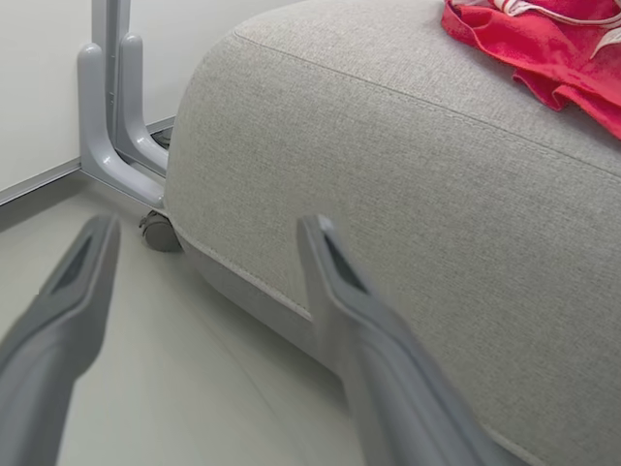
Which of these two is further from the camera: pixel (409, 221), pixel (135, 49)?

pixel (135, 49)

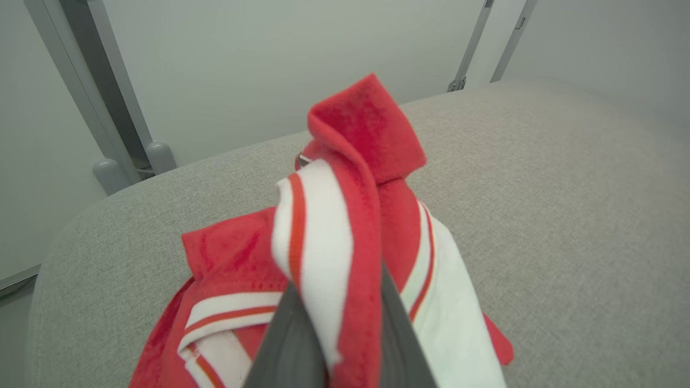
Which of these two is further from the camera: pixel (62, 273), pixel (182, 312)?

pixel (62, 273)

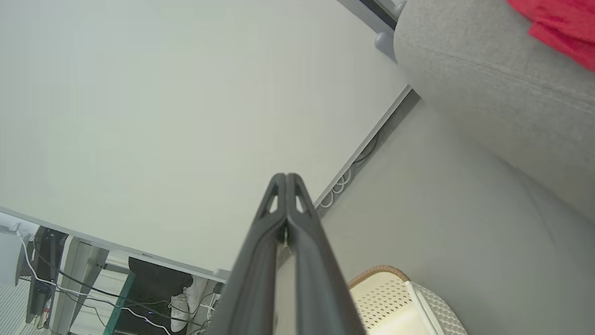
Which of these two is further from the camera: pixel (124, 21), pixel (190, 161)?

pixel (190, 161)

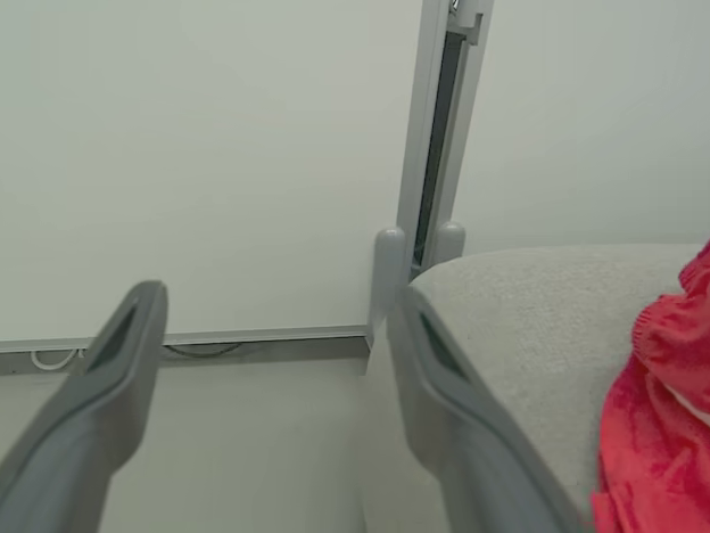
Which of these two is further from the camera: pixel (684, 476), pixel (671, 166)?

pixel (671, 166)

